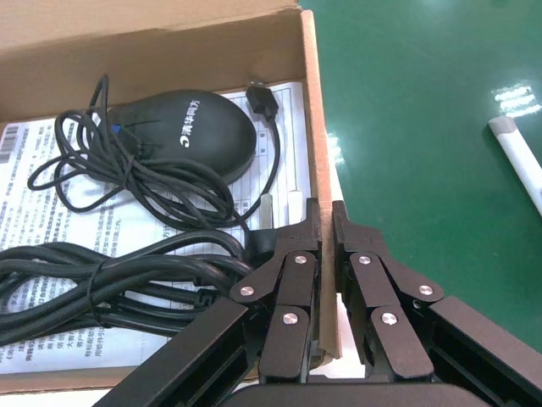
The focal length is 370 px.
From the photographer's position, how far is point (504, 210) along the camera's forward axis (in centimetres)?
82.0

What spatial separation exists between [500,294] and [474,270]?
72 mm

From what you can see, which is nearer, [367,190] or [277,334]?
[277,334]

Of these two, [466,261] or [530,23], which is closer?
[466,261]

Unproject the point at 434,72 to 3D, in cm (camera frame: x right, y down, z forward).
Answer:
(44.8, -35.8, 97.3)

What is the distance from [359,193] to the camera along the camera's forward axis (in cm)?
88.6

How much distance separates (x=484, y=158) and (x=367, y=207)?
32.3 centimetres

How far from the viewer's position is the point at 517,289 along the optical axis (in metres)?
0.759

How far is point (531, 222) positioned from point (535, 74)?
42.8 cm

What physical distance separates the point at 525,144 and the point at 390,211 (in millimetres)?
369

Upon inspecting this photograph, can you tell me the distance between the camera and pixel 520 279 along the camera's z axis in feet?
2.508

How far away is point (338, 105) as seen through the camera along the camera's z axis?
978 millimetres

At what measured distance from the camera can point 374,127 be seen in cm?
94.1

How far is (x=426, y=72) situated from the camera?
0.976m

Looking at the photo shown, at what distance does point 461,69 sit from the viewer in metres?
0.964

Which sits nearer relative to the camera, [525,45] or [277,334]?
[277,334]

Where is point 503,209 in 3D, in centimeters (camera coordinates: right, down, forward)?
(54.9, 1.5, 82.1)

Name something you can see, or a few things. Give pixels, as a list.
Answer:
- box (314,102)
- mouse (185,134)
